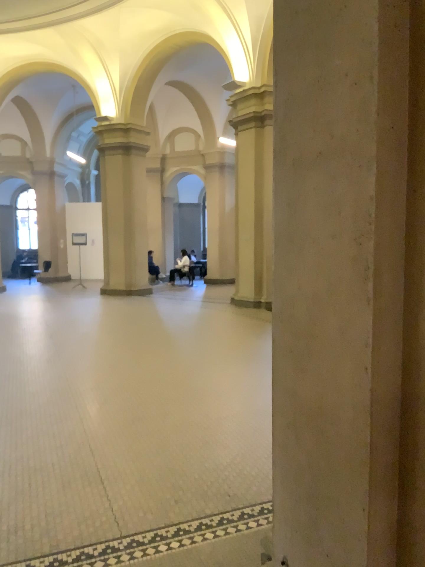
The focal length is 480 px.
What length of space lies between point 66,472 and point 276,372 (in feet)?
6.73

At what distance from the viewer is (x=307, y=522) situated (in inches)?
61.7

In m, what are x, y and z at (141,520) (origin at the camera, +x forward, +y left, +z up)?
(2.57, 0.38, -1.32)

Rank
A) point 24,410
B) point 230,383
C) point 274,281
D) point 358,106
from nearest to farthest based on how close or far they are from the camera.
point 358,106 < point 274,281 < point 24,410 < point 230,383

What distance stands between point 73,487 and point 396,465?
2.24 m

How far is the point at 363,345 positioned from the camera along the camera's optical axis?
129cm

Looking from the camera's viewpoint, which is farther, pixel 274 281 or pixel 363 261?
pixel 274 281

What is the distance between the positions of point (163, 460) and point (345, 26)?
2.84 metres

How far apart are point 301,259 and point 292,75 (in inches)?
23.9

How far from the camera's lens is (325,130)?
1396 millimetres

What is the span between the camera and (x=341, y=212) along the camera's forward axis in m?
1.34

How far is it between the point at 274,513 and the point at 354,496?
21.3 inches

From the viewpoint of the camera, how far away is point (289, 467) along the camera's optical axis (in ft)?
5.45

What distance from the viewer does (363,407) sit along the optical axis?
1.29 meters

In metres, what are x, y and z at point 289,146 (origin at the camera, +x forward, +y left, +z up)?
(1.59, -0.26, 0.44)

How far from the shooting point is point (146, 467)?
3.16 meters

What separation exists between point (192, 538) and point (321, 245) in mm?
1788

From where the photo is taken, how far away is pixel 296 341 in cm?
158

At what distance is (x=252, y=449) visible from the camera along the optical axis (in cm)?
343

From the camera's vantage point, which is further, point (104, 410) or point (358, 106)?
point (104, 410)

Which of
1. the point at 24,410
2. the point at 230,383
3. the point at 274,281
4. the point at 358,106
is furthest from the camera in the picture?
the point at 230,383

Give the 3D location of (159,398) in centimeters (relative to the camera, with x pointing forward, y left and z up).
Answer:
(451, 50, -115)

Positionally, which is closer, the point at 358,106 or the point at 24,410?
the point at 358,106
